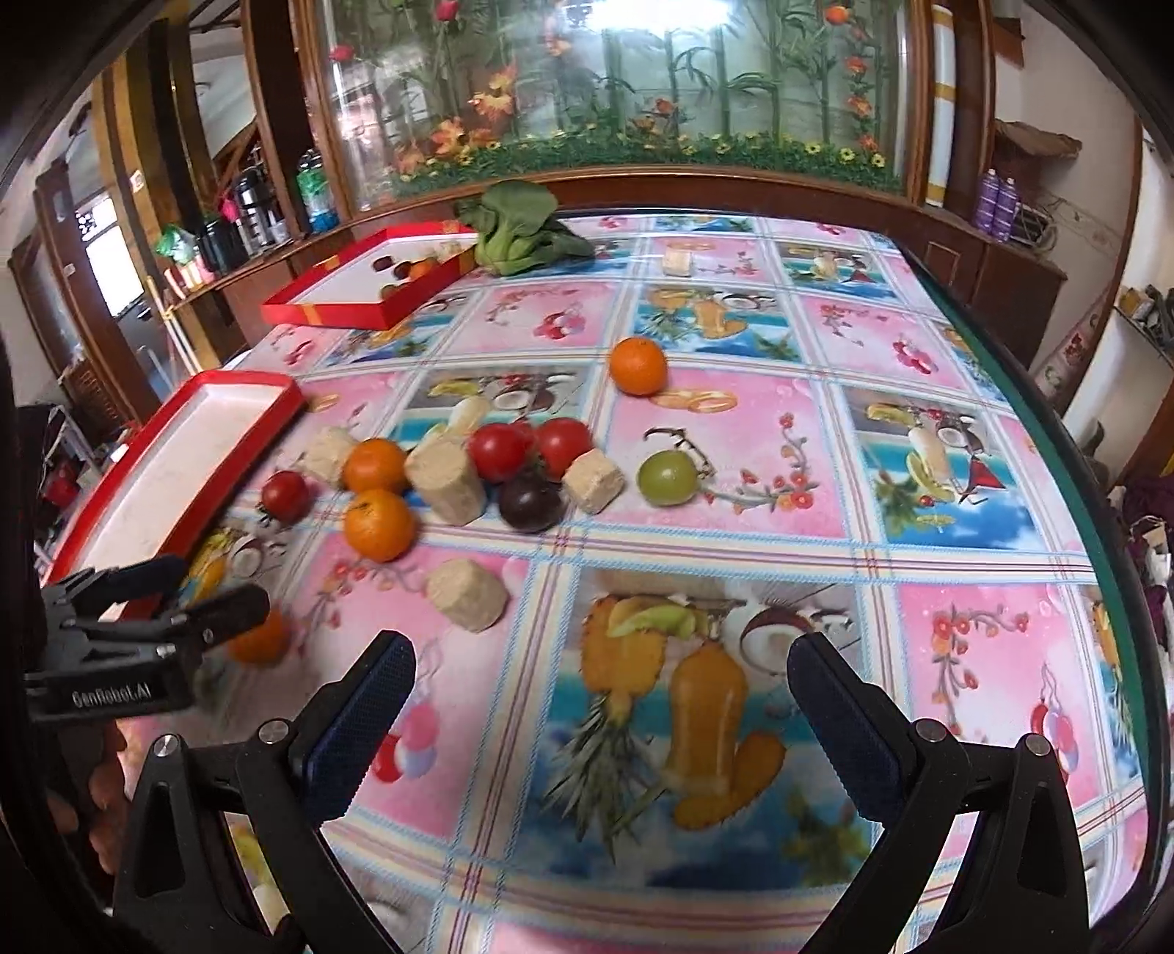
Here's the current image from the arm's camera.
A tight bounding box around the green tomato located at (x=666, y=478) must grow to also include the beige chunk located at (x=462, y=588). Which side edge has to be pushed outward, the right or left one?
Answer: Left.
Between the beige chunk located at (x=462, y=588) and the green tomato located at (x=666, y=478), which would min() with key set to pixel x return, the beige chunk located at (x=462, y=588) or the green tomato located at (x=666, y=478)?
Answer: The beige chunk.
